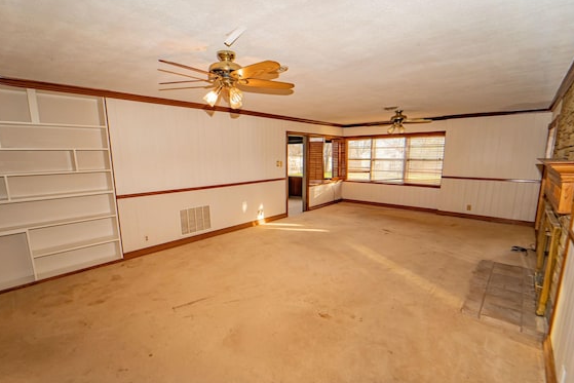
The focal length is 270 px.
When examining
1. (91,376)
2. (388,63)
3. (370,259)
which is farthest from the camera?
(370,259)

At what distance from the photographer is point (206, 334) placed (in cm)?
238

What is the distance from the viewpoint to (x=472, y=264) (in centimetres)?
394

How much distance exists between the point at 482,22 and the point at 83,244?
4.81 meters

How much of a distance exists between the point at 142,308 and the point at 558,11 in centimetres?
410

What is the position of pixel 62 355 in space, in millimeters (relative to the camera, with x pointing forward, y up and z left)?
(2072, -1350, 1849)

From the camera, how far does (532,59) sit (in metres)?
2.74

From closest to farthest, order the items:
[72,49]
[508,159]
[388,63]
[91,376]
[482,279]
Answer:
[91,376] < [72,49] < [388,63] < [482,279] < [508,159]

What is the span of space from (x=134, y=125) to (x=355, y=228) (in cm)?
451

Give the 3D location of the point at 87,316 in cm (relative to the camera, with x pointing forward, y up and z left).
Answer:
(257, -126, 201)

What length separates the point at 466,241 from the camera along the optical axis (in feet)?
16.2

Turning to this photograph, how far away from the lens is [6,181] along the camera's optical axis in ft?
9.44

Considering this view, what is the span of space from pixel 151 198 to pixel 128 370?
282 cm

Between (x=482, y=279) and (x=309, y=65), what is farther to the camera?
(x=482, y=279)

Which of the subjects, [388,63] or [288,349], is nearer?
[288,349]

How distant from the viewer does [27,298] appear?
2894 mm

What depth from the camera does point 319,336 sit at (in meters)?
2.39

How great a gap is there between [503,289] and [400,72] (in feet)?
8.88

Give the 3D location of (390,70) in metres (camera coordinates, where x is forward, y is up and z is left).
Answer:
(3.00, 1.29, -1.10)

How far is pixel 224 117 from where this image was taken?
17.0 ft

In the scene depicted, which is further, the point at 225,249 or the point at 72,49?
the point at 225,249

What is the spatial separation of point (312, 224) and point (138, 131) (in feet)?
12.8

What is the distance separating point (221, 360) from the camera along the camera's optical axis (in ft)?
6.83
